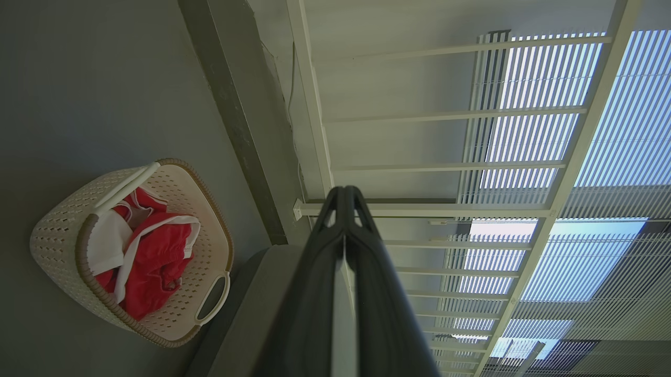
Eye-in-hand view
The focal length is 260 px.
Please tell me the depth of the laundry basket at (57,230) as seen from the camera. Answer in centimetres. Approximately 28.5 centimetres.
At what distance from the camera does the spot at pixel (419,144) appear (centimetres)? The spot at pixel (419,144) sits about 101.6 centimetres away.
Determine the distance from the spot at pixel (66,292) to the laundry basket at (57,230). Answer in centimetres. About 12.6 centimetres, straight-line.
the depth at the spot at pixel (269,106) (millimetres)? Close to 882 millimetres.
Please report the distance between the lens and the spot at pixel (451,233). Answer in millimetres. 1100 millimetres.
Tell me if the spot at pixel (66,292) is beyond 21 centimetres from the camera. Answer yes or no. yes
